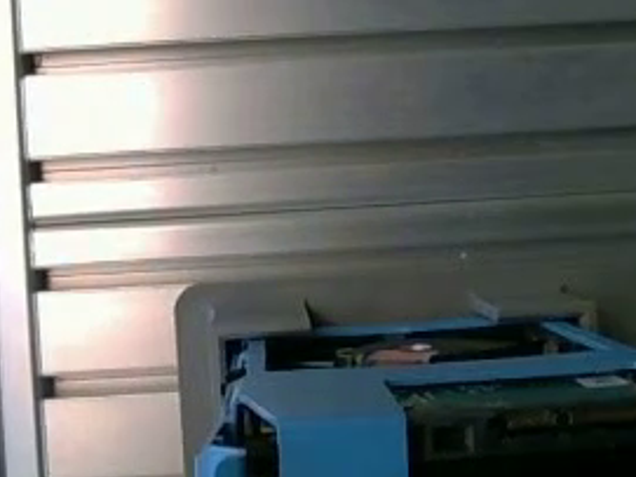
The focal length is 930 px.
> How far does the disk located at (489, 440) lie from the point of view of this shot? Measure in meters.
approx. 0.194 metres
> I need to know which of point (287, 377) and point (48, 449) is farther from the camera.
point (48, 449)
> Let me know the depth of point (437, 29). Measure in meters.
approx. 0.342 metres
> Find the distance between point (66, 121) and the camera. Measure in meters.
approx. 0.337 metres
> Point (195, 224) is how far from the camera? Measure in meters.
approx. 0.341 metres
> How far does the camera sit from point (31, 179)? Measure in meters.
approx. 0.340 metres
> the depth at point (141, 435)? Measure in meters.
approx. 0.344 metres
> Quick check: how far is the disk located at (489, 440) from point (195, 224)? Measure in meters.
approx. 0.174 metres
